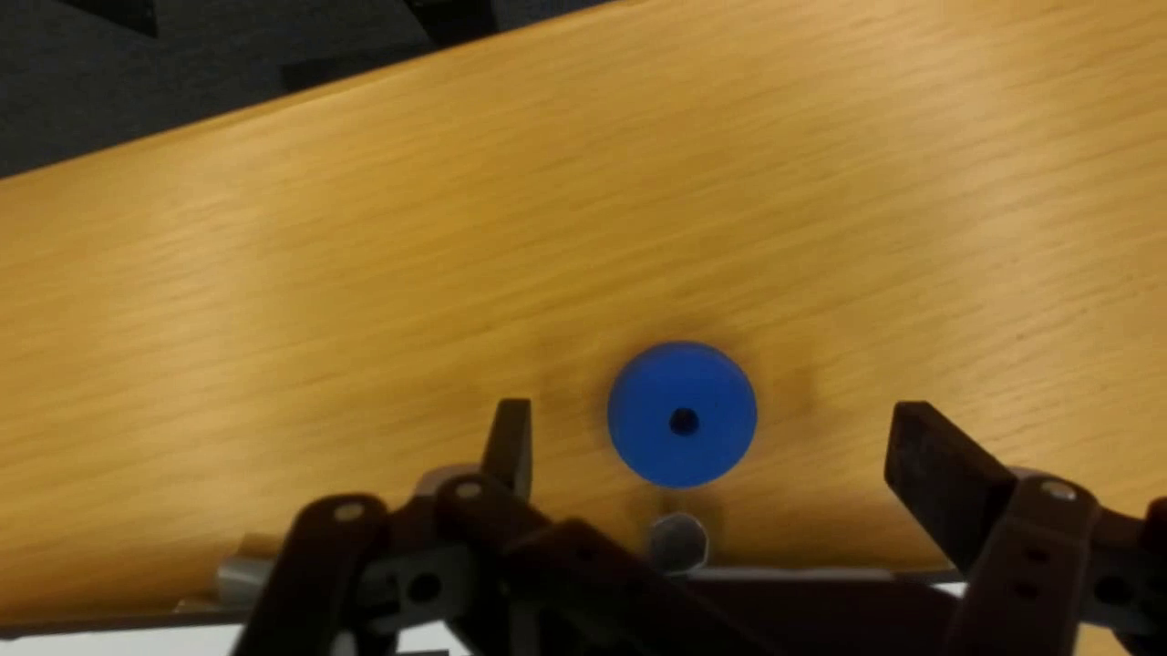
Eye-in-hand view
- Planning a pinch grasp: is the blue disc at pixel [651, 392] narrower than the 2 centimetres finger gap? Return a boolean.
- False
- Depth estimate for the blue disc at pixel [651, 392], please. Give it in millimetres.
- Maybe 170 millimetres.
